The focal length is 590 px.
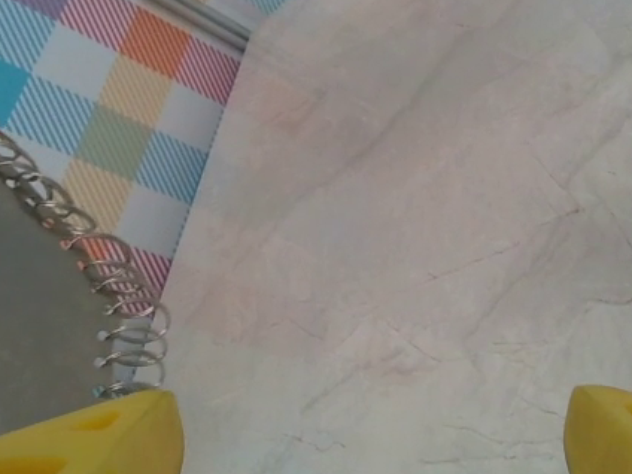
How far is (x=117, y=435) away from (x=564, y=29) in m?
0.32

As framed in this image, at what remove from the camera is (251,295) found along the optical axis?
55.0 centimetres

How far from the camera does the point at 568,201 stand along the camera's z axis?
0.893 ft

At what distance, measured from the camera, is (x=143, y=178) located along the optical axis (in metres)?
0.87

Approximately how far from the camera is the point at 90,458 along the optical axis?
73 mm

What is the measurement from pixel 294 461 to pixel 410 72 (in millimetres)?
292

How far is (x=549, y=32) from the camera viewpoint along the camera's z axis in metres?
0.33

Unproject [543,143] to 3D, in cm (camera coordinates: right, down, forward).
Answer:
(12.0, -4.9, 29.9)

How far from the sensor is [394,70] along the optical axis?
1.535 feet

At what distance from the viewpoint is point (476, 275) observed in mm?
310

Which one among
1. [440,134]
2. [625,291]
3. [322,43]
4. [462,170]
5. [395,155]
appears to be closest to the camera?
[625,291]

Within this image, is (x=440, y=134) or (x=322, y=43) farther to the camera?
(x=322, y=43)

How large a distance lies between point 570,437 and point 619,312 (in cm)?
16.2

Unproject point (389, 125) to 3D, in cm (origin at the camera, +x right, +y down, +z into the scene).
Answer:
(5.7, -8.5, 44.3)

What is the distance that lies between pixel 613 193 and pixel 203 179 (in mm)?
649

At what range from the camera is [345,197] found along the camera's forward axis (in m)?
0.46

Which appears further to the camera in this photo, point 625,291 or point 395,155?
point 395,155

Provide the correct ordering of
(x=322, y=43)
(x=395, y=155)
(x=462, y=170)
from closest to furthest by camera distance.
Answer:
1. (x=462, y=170)
2. (x=395, y=155)
3. (x=322, y=43)

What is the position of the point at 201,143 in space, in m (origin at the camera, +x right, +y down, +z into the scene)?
(-0.176, -0.146, 0.921)

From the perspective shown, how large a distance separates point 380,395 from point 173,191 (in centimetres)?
62.1

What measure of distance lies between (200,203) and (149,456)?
2.392ft

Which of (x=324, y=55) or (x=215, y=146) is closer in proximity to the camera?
(x=324, y=55)

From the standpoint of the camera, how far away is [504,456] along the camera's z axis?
0.26 meters
